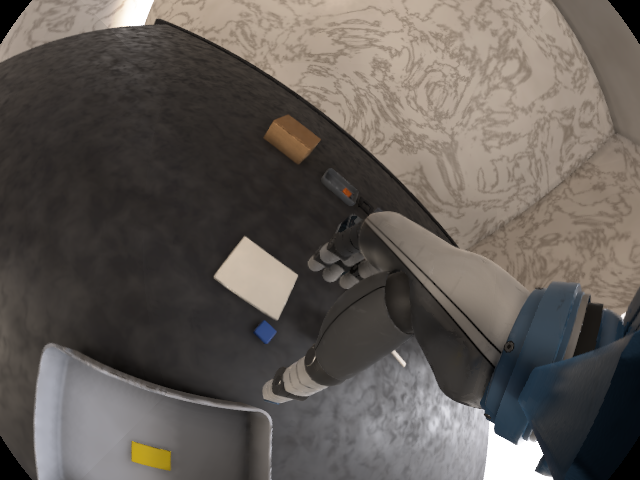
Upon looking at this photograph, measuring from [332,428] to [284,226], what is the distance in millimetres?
389

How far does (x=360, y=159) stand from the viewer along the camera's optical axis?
92.8 cm

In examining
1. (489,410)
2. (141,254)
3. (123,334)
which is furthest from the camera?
(141,254)

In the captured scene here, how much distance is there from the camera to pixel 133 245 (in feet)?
0.818

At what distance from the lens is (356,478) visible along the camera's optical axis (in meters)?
0.231

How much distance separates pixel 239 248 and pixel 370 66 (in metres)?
1.087

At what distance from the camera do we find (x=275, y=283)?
14.41 inches

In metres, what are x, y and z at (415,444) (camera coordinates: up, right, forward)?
(-0.465, 0.217, 0.331)

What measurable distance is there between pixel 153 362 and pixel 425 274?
0.305m

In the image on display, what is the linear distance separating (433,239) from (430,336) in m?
0.049

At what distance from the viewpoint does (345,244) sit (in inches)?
8.04

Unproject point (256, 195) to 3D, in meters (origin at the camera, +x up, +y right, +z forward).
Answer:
(0.093, -0.132, 0.452)

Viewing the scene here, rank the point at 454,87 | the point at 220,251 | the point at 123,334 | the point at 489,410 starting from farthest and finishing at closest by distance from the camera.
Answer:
the point at 454,87
the point at 220,251
the point at 123,334
the point at 489,410

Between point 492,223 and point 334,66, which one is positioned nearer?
point 334,66

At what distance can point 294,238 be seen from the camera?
1.490ft

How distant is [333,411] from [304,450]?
0.085m

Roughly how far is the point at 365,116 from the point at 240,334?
115.5 cm

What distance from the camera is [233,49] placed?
931 millimetres

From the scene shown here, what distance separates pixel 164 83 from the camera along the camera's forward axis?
1.461 feet

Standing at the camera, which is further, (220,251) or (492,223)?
(492,223)

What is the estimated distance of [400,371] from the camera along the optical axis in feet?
1.409

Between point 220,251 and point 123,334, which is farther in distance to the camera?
point 220,251

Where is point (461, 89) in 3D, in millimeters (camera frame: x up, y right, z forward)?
(753, 708, 797)
